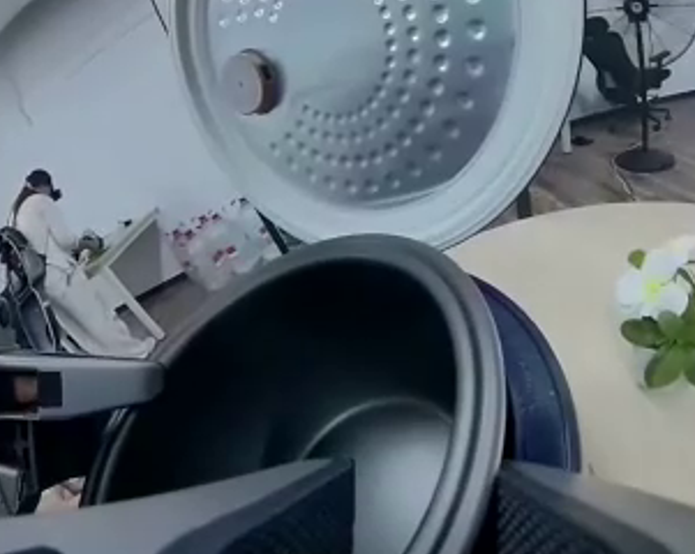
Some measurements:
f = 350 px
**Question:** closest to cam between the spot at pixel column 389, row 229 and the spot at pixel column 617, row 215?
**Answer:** The spot at pixel column 389, row 229.

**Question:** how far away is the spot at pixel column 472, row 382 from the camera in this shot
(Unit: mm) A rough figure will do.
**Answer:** About 101mm.

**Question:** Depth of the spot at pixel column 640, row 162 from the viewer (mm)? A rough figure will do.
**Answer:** About 1765mm.

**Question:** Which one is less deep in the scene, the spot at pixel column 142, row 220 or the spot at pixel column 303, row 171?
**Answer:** The spot at pixel column 303, row 171.

